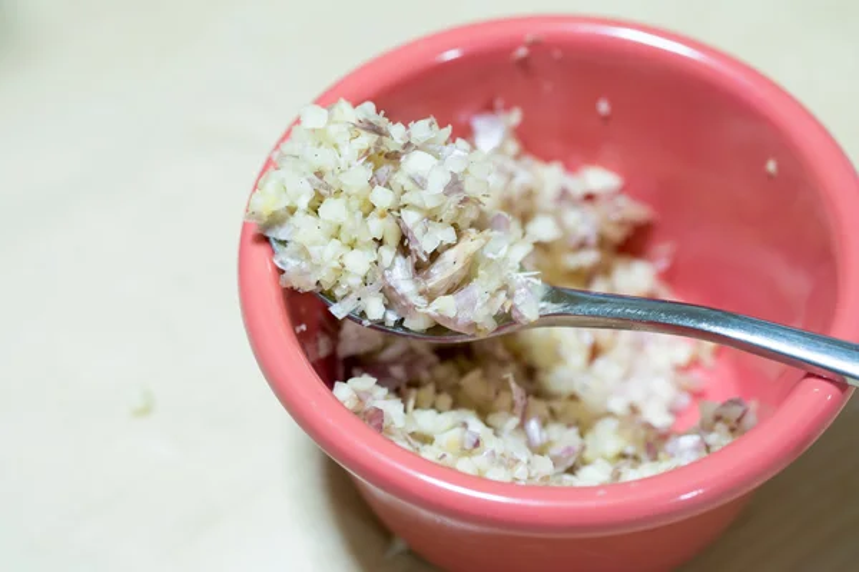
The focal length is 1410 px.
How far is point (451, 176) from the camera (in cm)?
22.1
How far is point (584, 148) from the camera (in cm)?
27.4
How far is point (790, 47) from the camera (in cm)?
32.4
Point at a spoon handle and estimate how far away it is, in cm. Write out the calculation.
Position in the image: (705, 328)
Opposite edges: (544, 299), (856, 359)
Apparent size = sqrt((856 - 544)^2 + (359 - 299)^2) = 318 px
Physical size: about 5.0 cm
Depth = focal length * physical size / apparent size = 1410 * 5.0 / 318 = 22.2 cm
